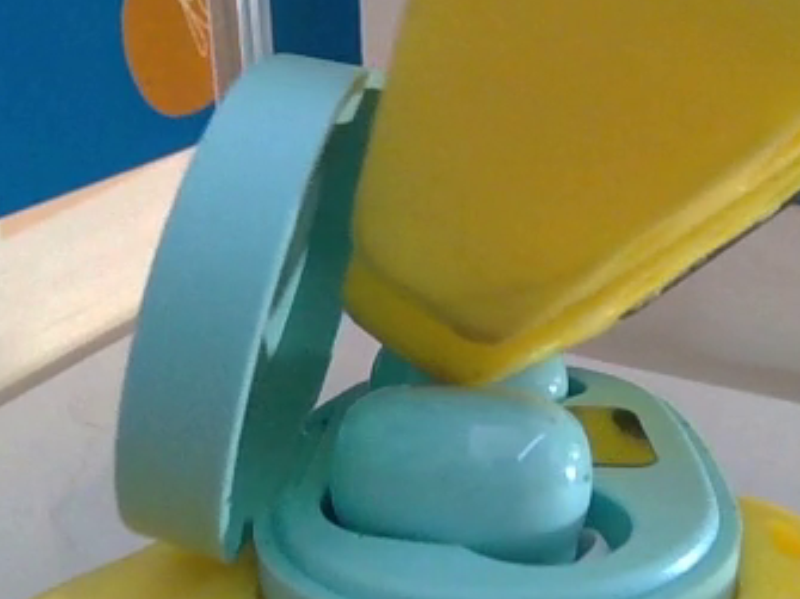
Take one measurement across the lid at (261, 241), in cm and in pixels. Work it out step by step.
Physical span ≈ 3.8 cm
Edge pixels: (176, 540), (313, 61)
Span in the image = √((313 - 176)² + (540 - 61)²) = 498 px
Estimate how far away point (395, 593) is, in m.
0.066
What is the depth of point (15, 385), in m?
0.714
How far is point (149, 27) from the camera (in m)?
0.797
